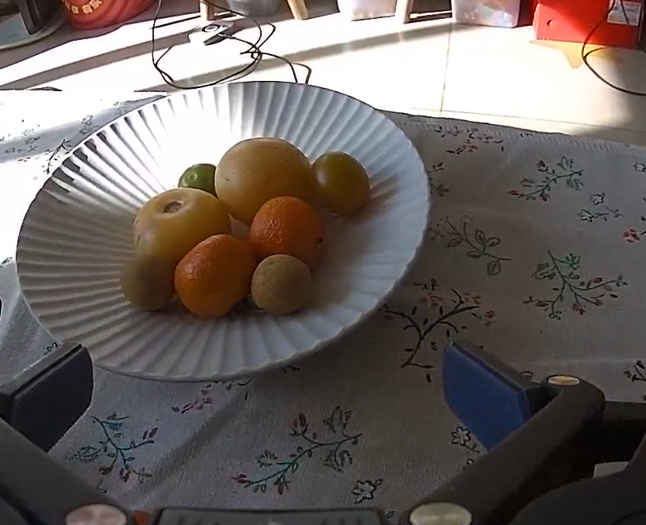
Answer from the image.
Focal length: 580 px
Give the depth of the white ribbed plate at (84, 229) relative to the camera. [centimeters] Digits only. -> 29.3
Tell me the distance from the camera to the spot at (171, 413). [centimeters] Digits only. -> 24.6
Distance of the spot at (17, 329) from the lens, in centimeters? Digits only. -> 27.4
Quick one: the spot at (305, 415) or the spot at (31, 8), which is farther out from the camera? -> spot at (31, 8)
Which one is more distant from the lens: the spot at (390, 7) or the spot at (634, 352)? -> spot at (390, 7)
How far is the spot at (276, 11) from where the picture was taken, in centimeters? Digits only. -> 121.1
